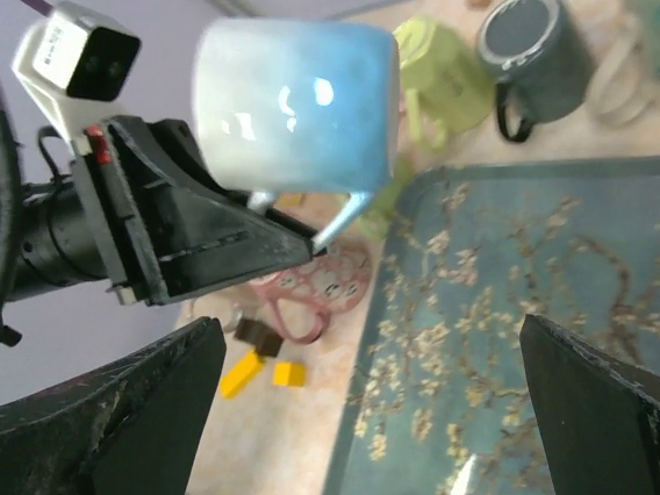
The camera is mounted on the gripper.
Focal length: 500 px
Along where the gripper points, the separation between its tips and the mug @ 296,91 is 11.8 cm.
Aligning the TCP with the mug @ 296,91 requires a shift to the left.
